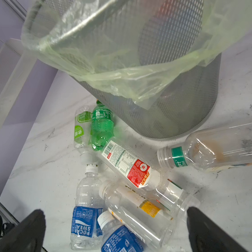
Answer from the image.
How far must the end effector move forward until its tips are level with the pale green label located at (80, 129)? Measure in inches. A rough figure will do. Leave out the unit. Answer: 12
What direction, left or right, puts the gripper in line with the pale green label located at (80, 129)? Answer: left
